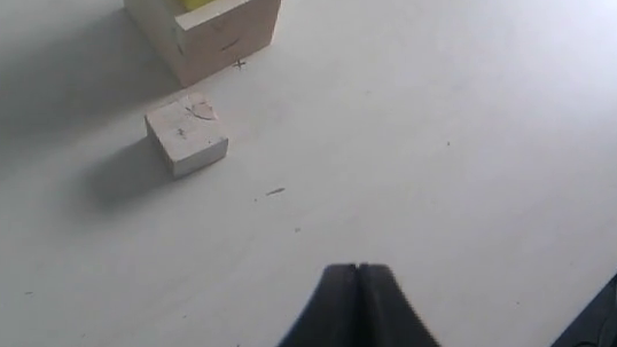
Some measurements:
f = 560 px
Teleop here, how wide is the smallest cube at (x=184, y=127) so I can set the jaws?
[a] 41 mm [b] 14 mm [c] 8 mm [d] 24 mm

a

